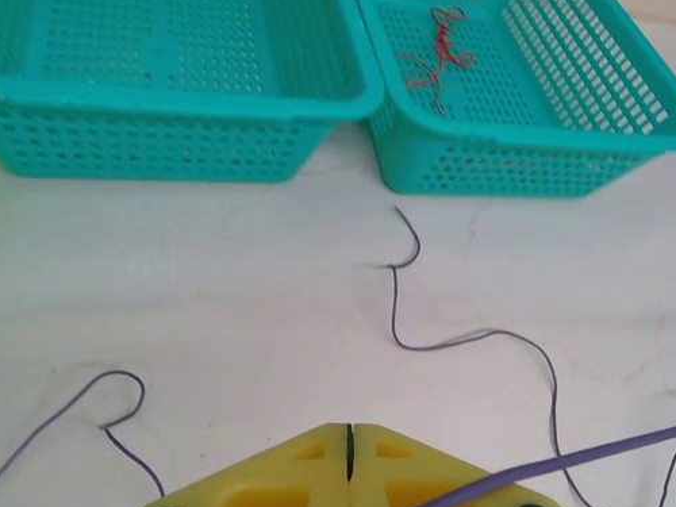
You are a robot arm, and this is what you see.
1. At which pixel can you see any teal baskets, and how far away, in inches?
x=153, y=148, 12.8 in
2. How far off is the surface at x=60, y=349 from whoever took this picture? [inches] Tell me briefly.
I'd say 11.5 in.
